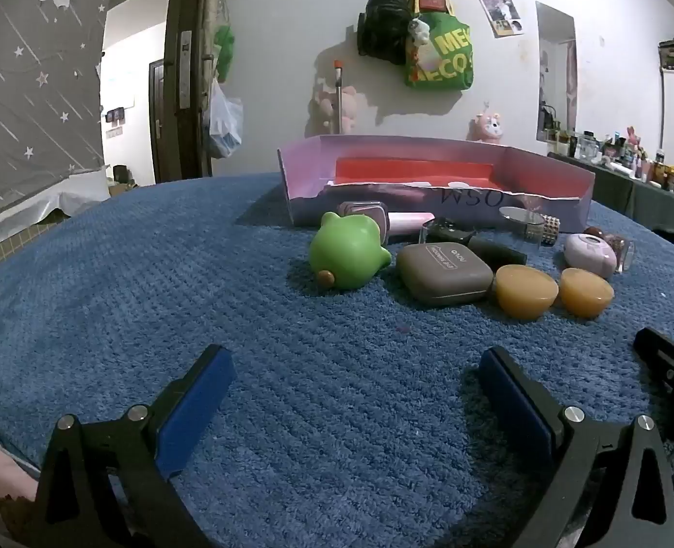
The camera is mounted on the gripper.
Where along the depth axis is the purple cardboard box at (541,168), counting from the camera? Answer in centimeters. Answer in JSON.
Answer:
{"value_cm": 31.6}
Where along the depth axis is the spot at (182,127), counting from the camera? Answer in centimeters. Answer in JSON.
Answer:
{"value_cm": 67.8}
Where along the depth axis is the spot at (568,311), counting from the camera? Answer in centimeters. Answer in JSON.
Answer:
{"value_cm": 13.5}
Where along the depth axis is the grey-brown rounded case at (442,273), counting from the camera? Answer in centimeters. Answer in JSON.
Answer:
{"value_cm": 14.6}
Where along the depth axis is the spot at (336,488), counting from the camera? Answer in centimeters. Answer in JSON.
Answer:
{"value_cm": 7.1}
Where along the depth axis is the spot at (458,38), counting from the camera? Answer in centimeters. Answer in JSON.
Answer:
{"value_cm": 93.5}
